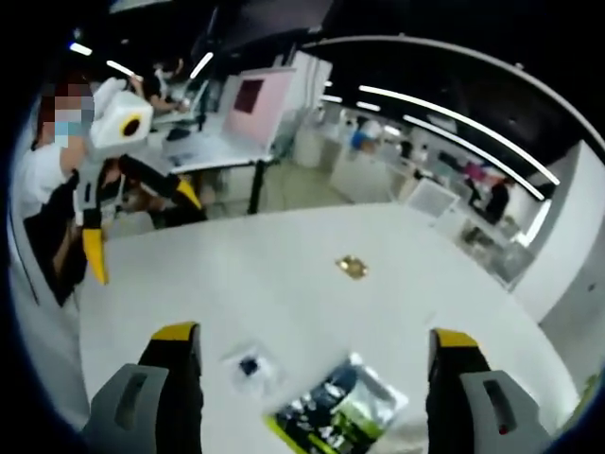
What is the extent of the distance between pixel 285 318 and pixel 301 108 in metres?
4.015

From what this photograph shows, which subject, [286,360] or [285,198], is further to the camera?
[285,198]

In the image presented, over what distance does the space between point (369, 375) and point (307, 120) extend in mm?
3771

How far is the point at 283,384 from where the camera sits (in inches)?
7.66

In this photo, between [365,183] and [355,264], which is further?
[365,183]

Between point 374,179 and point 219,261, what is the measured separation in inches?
92.82

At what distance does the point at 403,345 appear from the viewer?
0.926 ft

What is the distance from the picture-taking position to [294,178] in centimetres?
282.1

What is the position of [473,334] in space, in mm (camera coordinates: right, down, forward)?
(383, 237, 326)

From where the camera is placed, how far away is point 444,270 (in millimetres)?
535

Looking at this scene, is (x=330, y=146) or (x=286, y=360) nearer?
(x=286, y=360)

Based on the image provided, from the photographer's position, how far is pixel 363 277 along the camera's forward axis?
40.8cm

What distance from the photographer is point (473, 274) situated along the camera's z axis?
1.900 feet

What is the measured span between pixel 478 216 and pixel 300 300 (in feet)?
9.409

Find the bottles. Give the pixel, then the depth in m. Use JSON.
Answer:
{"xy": [250, 365], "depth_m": 0.203}

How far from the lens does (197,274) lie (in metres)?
0.291

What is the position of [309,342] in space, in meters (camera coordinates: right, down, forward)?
(-0.006, 0.152, 0.257)

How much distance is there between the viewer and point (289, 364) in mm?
221
